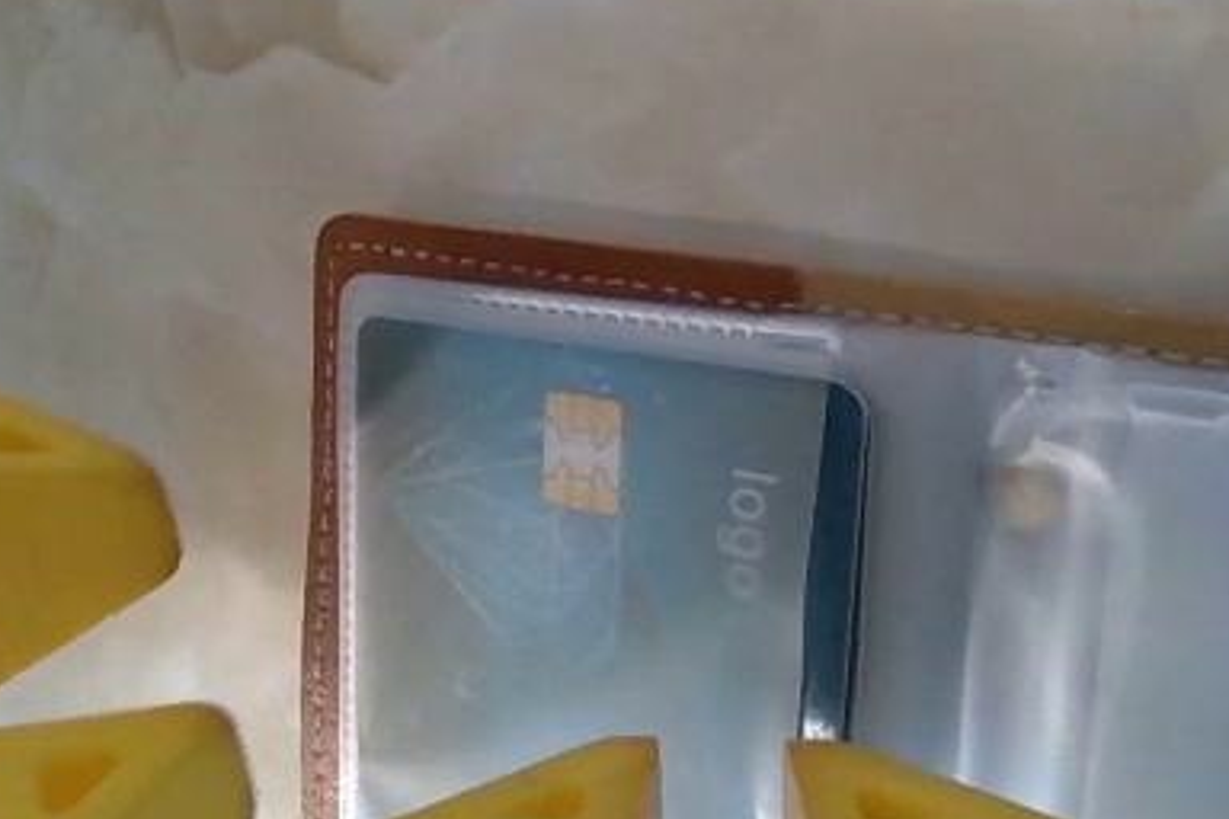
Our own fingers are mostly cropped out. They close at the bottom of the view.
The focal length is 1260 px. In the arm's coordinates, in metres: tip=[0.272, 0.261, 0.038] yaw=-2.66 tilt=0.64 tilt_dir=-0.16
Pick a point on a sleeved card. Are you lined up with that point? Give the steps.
Sleeved card: at (603, 507)
Where the gripper would land if lowered vertically: (848, 707)
Gap right in the image ≈ -0.025 m
Gap up in the image ≈ 0.015 m
Image right, in the arm's axes = (cos(yaw), sin(yaw)) = (cos(-2.66), sin(-2.66)) = (-0.886, -0.463)
Image up, in the arm's axes = (-sin(yaw), cos(yaw)) = (0.463, -0.886)
Move = gap right × image right + gap up × image up = -0.025 × (-0.886, -0.463) + 0.015 × (0.463, -0.886) = (0.029, -0.002) m
New position = tip + move = (0.272, 0.261) + (0.029, -0.002) = (0.301, 0.259) m
Length of the move = √(0.029² + (-0.002)²) = 0.029 m
Lined up (within 0.02 m)? 0.029 ≥ 0.02, so no
